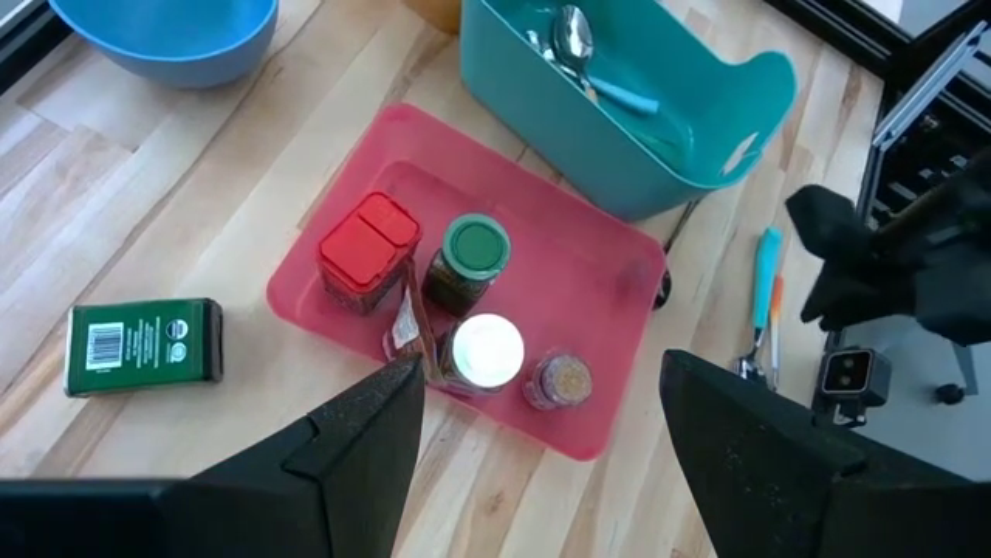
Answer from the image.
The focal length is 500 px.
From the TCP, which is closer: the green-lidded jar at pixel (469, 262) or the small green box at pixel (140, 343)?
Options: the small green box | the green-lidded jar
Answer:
the green-lidded jar
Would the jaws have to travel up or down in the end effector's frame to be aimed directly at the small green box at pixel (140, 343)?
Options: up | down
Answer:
down
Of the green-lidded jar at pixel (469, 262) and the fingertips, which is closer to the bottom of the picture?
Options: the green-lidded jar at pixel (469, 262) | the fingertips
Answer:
the fingertips
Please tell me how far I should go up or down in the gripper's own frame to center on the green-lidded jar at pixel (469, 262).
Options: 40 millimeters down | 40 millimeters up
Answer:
40 millimeters down
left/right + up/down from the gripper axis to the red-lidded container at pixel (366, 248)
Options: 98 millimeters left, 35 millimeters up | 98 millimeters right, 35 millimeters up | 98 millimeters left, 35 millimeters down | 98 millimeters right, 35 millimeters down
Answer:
98 millimeters left, 35 millimeters down
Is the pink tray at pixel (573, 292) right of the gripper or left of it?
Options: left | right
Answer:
right
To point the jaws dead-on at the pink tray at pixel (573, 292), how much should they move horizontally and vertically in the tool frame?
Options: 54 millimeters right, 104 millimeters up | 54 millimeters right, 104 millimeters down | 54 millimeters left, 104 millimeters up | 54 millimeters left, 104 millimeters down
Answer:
54 millimeters right, 104 millimeters down
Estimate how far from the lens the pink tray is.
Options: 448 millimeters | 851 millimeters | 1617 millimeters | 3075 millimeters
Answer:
448 millimeters
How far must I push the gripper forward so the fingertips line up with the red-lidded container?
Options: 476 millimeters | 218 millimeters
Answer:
218 millimeters
